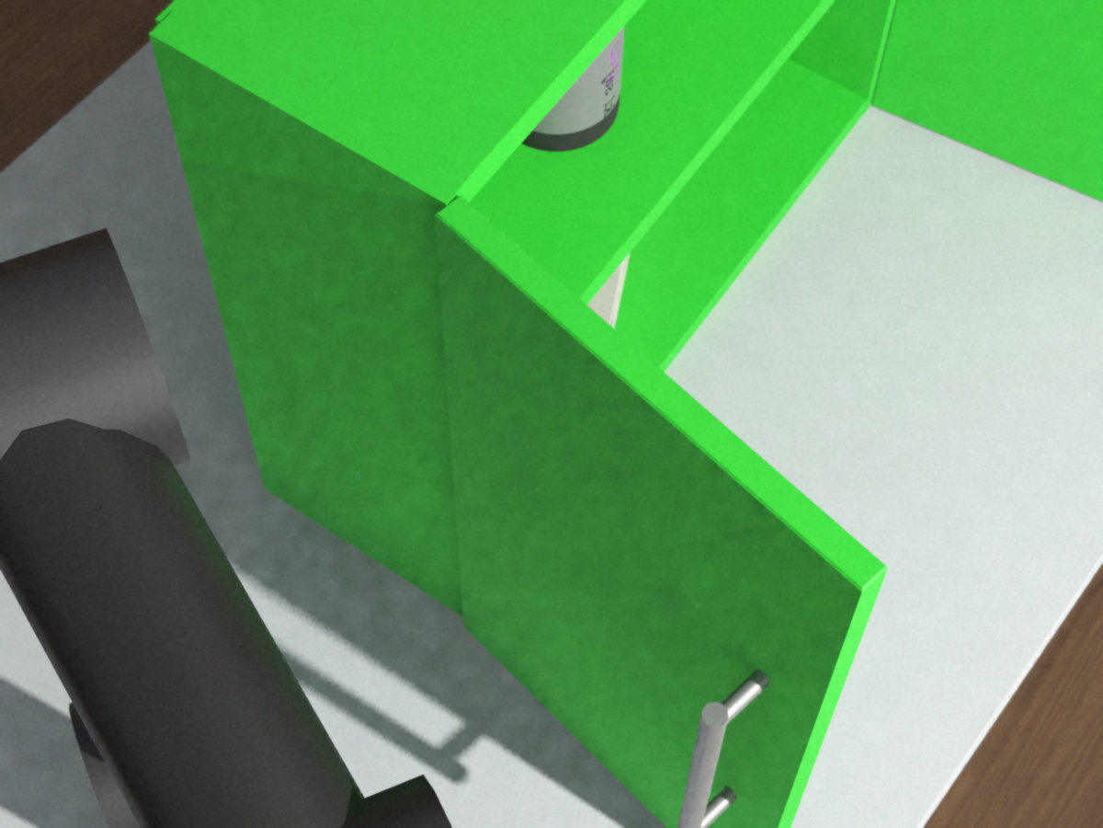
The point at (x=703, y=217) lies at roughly 1231 mm from the camera.
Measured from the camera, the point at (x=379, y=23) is 803 mm away.
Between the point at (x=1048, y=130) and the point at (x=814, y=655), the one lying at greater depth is the point at (x=1048, y=130).
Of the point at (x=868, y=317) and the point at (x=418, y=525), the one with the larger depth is the point at (x=868, y=317).
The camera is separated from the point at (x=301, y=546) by 1129 mm.
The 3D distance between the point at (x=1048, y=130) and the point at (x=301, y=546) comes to 542 mm.
